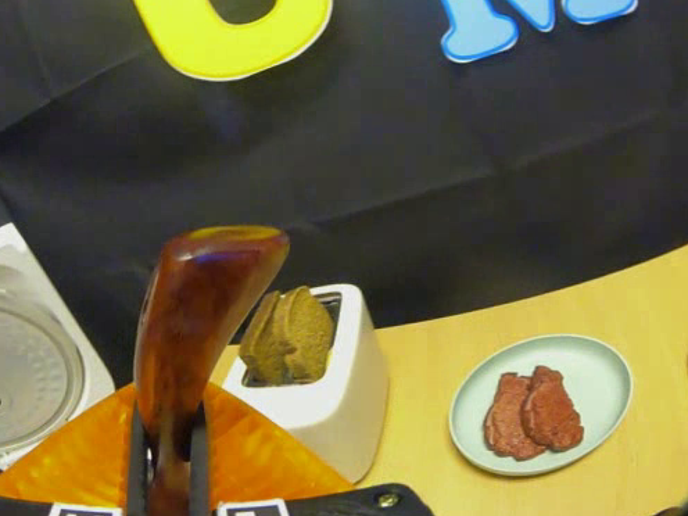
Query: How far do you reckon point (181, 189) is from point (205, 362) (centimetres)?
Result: Approximately 65.6 cm.
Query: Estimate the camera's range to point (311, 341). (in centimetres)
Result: Approximately 40.4 cm.
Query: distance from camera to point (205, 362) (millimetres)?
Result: Approximately 98 mm.
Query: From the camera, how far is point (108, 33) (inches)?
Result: Approximately 21.8 in.
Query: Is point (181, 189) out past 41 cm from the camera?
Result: Yep.
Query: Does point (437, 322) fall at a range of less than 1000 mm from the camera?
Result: Yep.
